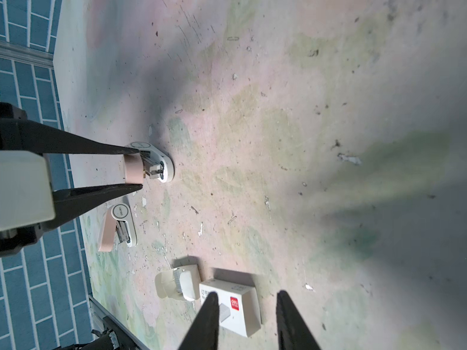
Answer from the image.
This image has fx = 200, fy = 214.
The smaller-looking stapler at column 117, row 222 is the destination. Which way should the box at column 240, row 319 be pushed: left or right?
left

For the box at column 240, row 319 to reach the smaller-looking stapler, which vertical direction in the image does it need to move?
up

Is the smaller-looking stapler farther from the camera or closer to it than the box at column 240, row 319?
farther

